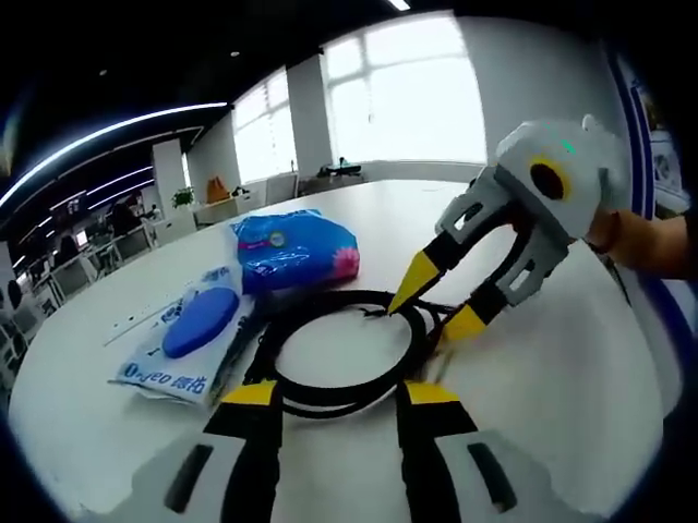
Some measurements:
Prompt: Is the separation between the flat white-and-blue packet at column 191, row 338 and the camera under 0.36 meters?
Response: Yes

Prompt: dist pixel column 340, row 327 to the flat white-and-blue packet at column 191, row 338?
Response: 0.135 meters

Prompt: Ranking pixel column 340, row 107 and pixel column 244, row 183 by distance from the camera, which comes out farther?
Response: Pixel column 244, row 183

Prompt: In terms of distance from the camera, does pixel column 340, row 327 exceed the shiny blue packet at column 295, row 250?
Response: No

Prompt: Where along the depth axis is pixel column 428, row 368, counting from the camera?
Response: 0.143 meters

